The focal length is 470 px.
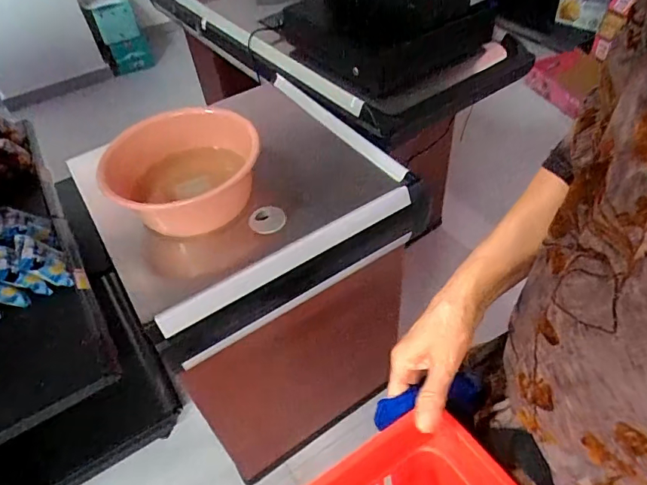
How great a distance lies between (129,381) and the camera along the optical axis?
1.31 metres

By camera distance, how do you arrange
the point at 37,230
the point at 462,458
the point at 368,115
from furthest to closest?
the point at 37,230 → the point at 368,115 → the point at 462,458

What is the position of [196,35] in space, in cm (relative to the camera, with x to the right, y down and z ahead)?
(-34.0, -55.7, 126.7)

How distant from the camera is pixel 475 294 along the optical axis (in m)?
0.42

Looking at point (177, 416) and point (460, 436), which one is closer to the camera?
point (460, 436)

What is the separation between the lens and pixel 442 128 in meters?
1.21

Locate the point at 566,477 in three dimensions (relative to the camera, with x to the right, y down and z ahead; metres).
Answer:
(0.173, 0.168, 0.333)

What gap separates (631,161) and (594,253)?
0.193ft

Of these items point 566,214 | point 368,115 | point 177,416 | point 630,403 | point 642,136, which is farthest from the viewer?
point 177,416

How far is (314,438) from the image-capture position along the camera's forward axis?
133.4 cm

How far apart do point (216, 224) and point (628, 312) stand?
67.0cm

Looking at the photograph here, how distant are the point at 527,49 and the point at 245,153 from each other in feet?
2.52

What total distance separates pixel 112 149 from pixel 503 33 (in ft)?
2.98

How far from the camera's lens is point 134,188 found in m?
0.94

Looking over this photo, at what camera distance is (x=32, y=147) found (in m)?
1.47

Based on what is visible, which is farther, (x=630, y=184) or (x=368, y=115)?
(x=368, y=115)

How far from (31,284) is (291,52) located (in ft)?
2.78

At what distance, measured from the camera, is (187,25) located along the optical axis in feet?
4.06

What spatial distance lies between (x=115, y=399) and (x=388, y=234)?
90.9cm

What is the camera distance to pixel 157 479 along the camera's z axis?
1310 millimetres

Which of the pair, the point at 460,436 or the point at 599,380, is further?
the point at 460,436

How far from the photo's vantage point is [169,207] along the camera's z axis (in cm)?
74.8

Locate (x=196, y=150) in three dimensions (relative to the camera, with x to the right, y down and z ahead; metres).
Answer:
(-0.240, -0.175, 0.898)
